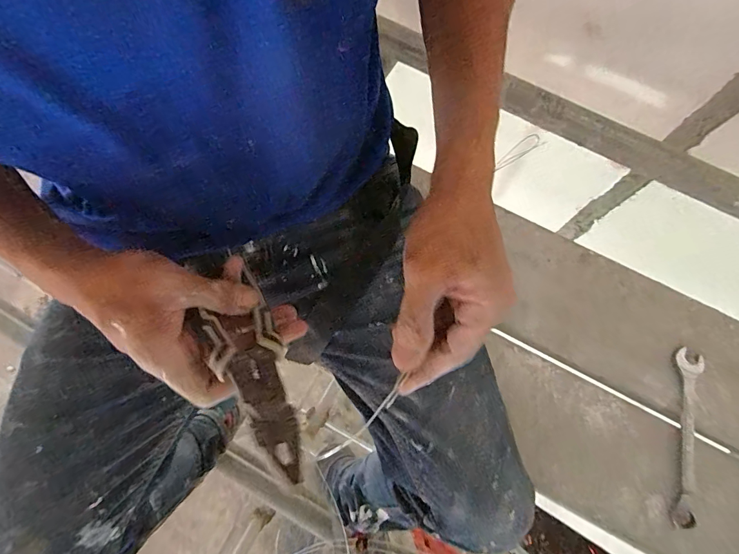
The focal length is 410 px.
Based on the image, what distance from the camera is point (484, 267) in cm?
24.7

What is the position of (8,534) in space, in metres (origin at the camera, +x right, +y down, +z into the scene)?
(-0.316, 0.226, 0.362)

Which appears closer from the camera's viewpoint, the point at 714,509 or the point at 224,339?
the point at 224,339

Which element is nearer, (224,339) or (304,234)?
(224,339)

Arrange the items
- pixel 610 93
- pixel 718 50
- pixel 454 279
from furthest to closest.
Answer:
pixel 610 93, pixel 718 50, pixel 454 279

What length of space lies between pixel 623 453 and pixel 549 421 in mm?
89

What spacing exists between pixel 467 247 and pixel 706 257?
0.819 metres

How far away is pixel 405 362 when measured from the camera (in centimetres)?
26.8

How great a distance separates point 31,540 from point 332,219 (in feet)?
1.272

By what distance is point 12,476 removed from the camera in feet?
1.193

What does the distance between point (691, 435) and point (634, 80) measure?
0.527 m

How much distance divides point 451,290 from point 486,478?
0.218m

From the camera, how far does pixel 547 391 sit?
0.513 metres

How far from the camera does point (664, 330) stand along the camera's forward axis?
520mm

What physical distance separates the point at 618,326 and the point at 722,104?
15.89 inches

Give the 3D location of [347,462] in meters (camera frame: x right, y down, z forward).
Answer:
(-0.041, 0.341, 0.759)

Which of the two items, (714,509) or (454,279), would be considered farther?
(714,509)

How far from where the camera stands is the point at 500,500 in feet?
1.242

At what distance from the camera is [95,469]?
386 mm

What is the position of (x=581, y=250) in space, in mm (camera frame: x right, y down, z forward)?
(286, -35, 556)

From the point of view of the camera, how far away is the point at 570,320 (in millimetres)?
535

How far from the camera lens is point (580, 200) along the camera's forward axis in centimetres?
96.0

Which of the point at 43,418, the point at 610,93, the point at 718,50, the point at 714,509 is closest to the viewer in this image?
the point at 43,418
